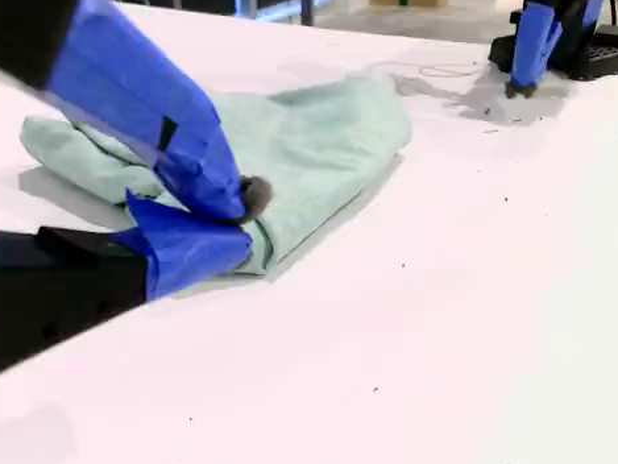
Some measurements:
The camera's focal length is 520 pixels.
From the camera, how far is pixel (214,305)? 0.161 metres
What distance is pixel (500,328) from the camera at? 0.156 metres
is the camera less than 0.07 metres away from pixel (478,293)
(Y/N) N
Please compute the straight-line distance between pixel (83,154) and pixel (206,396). 0.131 metres
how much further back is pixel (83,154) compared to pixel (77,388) 0.082 metres
